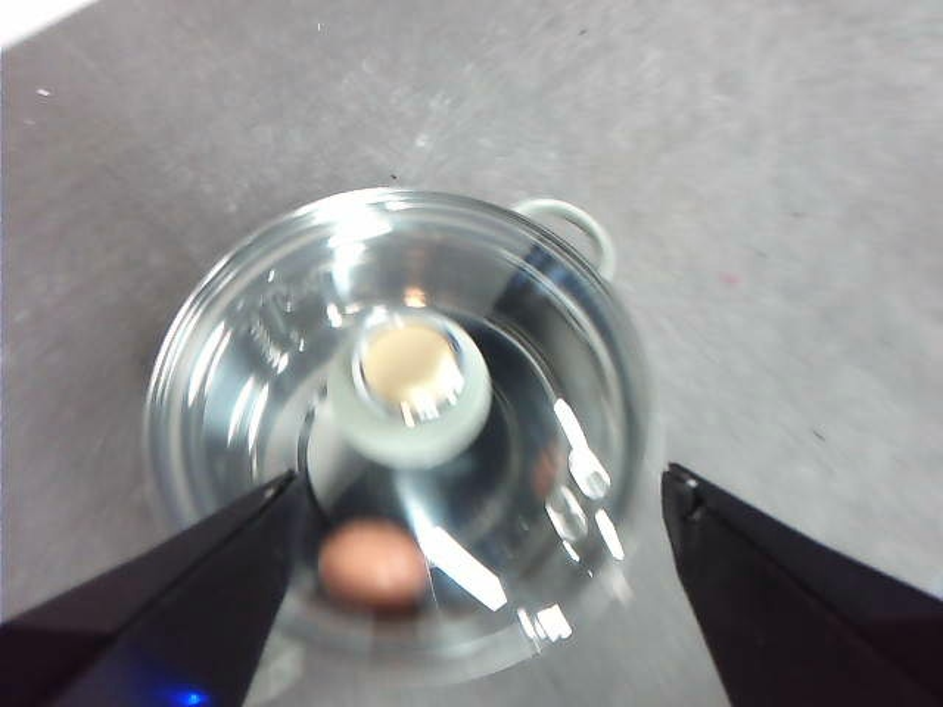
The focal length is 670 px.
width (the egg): 2.1 inches
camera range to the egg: 13.2 inches
